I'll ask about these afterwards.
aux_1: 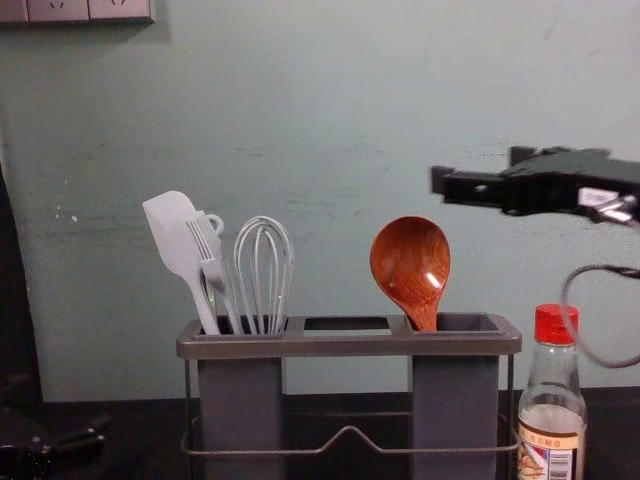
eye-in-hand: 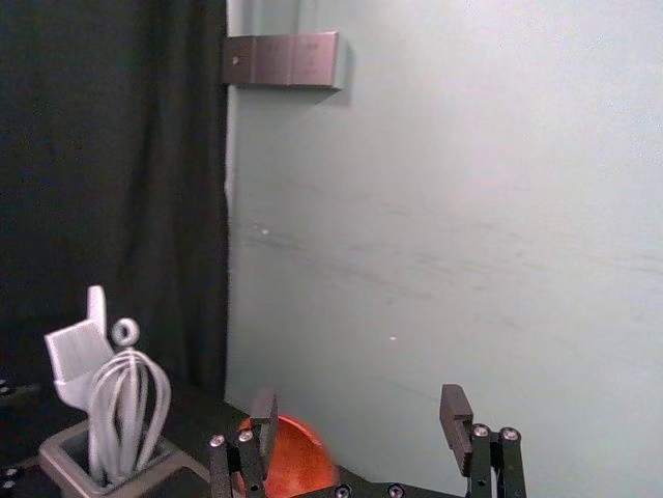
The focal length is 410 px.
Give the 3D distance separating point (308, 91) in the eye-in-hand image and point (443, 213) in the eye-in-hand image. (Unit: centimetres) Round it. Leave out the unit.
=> 34
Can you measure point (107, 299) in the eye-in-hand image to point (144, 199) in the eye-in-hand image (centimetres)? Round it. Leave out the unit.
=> 22
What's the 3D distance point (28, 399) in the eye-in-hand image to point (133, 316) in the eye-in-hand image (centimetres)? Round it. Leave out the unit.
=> 50
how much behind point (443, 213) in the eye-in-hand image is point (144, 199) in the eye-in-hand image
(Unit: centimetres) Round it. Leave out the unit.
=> 13
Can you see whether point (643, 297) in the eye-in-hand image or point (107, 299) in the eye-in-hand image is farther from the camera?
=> point (107, 299) in the eye-in-hand image
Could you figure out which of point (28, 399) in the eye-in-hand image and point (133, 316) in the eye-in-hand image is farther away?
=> point (133, 316) in the eye-in-hand image
